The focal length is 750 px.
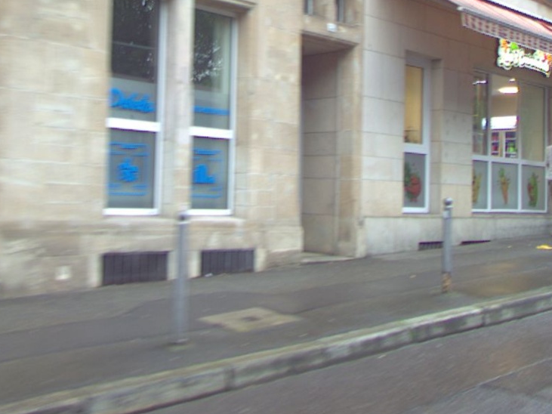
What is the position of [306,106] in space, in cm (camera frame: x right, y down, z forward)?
(42, -139, 1086)

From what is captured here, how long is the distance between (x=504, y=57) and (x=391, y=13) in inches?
126

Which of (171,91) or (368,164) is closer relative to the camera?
(171,91)

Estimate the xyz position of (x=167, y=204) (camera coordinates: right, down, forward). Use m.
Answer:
(-1.18, -0.03, 8.03)

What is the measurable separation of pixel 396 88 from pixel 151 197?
4.26m

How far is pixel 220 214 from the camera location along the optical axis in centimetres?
844

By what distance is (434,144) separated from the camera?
1191cm

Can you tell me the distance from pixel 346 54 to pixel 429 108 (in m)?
2.15

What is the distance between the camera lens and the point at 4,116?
20.9 ft

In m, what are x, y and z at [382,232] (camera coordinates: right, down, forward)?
(1.39, 0.31, 10.55)

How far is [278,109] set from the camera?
29.6ft

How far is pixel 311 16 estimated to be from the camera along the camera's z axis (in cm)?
941

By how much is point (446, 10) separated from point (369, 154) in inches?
113

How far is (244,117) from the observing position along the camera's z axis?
8794 mm

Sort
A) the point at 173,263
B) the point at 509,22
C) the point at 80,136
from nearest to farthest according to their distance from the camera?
the point at 80,136 < the point at 173,263 < the point at 509,22

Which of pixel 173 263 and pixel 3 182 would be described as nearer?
pixel 3 182

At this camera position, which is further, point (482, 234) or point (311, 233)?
point (482, 234)

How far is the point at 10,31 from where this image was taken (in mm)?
6340

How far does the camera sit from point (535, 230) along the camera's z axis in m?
13.7

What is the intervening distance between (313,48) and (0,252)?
227 inches

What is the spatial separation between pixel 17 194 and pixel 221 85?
10.4 feet

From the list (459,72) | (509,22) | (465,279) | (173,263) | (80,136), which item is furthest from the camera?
(459,72)

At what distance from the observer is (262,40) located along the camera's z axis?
8765 millimetres
